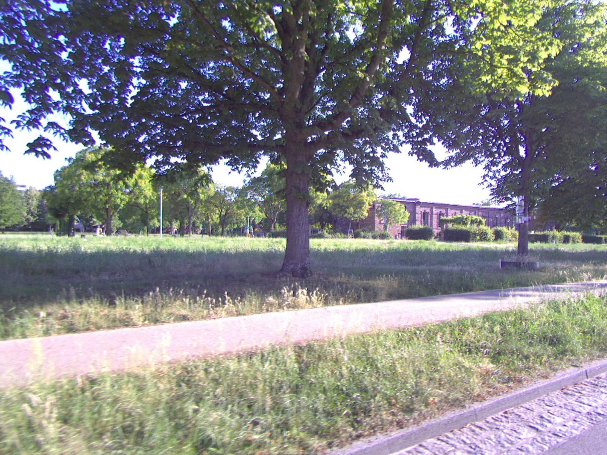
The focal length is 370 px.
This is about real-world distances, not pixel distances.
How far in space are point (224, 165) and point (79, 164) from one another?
2392 centimetres

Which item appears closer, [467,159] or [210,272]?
[210,272]

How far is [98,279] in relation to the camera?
6.66 m

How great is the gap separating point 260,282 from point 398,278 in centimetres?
329

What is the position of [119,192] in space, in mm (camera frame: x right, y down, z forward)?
(-19202, -3458, 38468)

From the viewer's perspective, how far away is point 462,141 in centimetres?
1340

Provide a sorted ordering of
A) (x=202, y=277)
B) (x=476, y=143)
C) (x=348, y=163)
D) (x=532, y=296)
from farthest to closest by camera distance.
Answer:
(x=476, y=143), (x=348, y=163), (x=202, y=277), (x=532, y=296)

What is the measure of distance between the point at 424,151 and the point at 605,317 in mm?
5851

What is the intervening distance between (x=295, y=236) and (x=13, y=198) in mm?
77826

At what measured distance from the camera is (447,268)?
1129 centimetres

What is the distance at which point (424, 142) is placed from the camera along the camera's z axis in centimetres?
1060

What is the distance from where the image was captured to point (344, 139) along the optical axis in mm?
8005

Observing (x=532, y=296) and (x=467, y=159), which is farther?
(x=467, y=159)

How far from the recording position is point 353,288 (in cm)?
769

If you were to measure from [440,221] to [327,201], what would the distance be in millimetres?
18002

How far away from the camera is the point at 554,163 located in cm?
1573

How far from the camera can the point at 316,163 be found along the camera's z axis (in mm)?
10293

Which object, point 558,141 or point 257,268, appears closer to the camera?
point 257,268

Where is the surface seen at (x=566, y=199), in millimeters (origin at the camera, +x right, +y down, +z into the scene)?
(12380, -1274, 18007)

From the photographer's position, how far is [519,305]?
20.5 ft

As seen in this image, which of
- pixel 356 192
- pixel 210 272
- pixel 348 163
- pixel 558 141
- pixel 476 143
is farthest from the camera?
pixel 356 192

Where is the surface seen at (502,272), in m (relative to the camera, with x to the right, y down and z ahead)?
(5.43, 1.18, 10.37)

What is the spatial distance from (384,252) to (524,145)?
6.69 metres
